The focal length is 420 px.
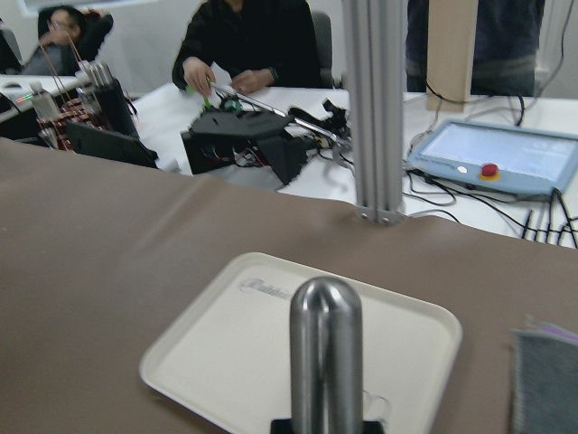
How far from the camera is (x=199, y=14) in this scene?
1.679 metres

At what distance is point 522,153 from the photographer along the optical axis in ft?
2.795

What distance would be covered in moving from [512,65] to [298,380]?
1.485 m

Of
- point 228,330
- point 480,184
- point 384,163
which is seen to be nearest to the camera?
point 228,330

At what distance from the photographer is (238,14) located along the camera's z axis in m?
1.635

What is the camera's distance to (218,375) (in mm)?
457

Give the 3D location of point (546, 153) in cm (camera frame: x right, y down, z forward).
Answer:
(51.6, -12.5, 83.7)

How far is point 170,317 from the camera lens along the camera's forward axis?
0.538m

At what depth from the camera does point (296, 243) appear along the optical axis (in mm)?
613

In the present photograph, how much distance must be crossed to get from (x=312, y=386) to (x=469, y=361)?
0.373m

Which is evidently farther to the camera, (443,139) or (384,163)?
(443,139)

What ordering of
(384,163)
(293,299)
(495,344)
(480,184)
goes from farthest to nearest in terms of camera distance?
(480,184), (384,163), (495,344), (293,299)

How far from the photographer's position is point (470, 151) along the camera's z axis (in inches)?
34.96

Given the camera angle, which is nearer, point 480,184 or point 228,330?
point 228,330

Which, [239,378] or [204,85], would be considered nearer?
[239,378]

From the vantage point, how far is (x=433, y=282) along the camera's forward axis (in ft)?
1.675

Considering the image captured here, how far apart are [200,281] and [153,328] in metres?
0.089

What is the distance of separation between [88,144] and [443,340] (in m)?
0.985

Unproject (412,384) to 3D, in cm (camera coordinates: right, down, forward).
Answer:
(12.1, 16.7, 41.2)

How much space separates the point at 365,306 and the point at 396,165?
0.190 meters

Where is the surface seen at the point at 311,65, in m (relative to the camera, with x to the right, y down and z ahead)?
(0.084, -0.601, 1.673)

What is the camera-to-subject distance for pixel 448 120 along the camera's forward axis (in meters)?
1.012

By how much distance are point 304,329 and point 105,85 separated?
126.7 cm
